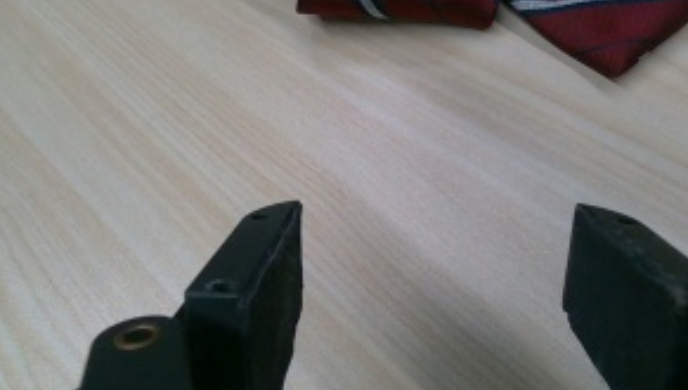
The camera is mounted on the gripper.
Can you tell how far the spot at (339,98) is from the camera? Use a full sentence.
Looking through the camera, the spot at (339,98) is about 170mm away.
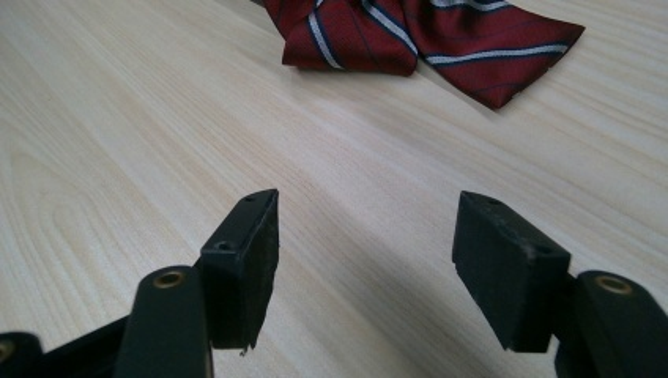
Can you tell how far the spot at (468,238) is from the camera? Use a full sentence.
Looking through the camera, the spot at (468,238) is about 91mm away.
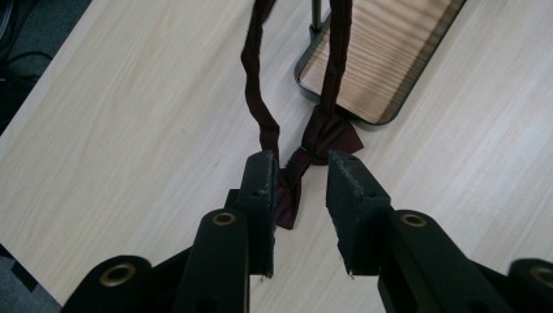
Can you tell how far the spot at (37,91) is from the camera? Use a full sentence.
Looking through the camera, the spot at (37,91) is about 345mm away.
